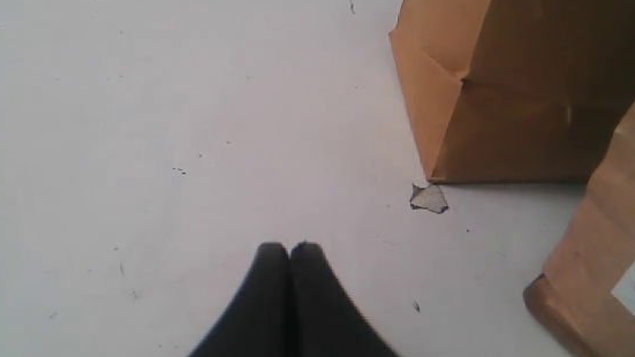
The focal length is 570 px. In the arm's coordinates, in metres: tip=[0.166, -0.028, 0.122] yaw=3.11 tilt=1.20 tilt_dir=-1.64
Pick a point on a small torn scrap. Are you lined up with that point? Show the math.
Small torn scrap: pixel (429, 199)
Where the gripper would land if lowered vertically: below the picture
Gap right in the picture: about 0.090 m
Gap up in the picture: about 0.140 m
Picture right, in the arm's axes = (cos(yaw), sin(yaw)) = (cos(3.11), sin(3.11)) = (-1.000, 0.032)
Picture up, in the arm's axes = (-sin(yaw), cos(yaw)) = (-0.032, -1.000)
Move = gap right * picture right + gap up * picture up = 0.090 * (-1.000, 0.032) + 0.140 * (-0.032, -1.000) = (-0.094, -0.137) m
New position = tip + move = (0.166, -0.028) + (-0.094, -0.137) = (0.072, -0.165) m
Length of the move = sqrt((-0.094)^2 + (-0.137)^2) = 0.166 m
Lined up (within 0.02 m)? 0.166 >= 0.02, so no
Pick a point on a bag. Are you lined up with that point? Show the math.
Bag: pixel (519, 33)
Where the gripper would land if lowered vertically: below the picture
Gap right in the picture: about 0.107 m
Gap up in the picture: about 0.151 m
Picture right, in the arm's axes = (cos(yaw), sin(yaw)) = (cos(3.11), sin(3.11)) = (-1.000, 0.032)
Picture up, in the arm's axes = (-sin(yaw), cos(yaw)) = (-0.032, -1.000)
Move = gap right * picture right + gap up * picture up = 0.107 * (-1.000, 0.032) + 0.151 * (-0.032, -1.000) = (-0.112, -0.148) m
New position = tip + move = (0.166, -0.028) + (-0.112, -0.148) = (0.054, -0.176) m
Length of the move = sqrt((-0.112)^2 + (-0.148)^2) = 0.186 m
Lined up (within 0.02 m)? 0.186 >= 0.02, so no
